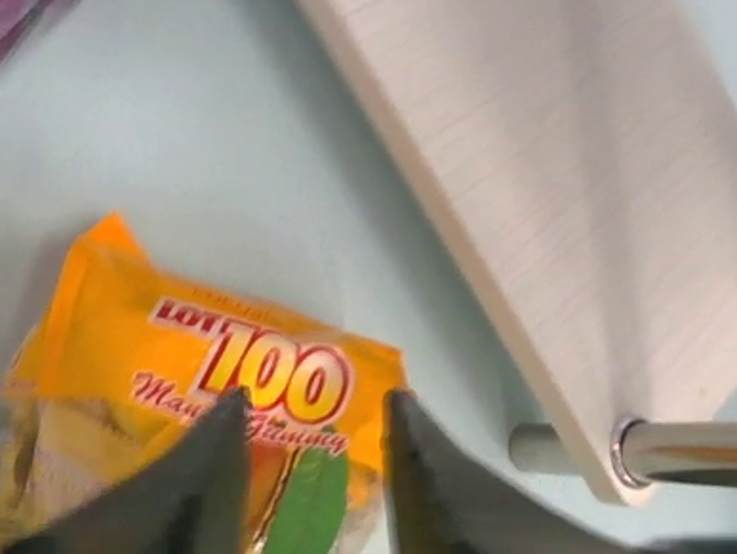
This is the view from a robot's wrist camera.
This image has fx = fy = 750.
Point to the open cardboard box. I can't tell, because I don't see any open cardboard box.
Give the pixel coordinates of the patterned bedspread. This image doesn't seem to have a patterned bedspread in it.
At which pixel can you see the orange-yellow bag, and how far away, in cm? <181, 360>, 22 cm
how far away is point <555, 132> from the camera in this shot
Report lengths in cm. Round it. The depth is 33 cm.
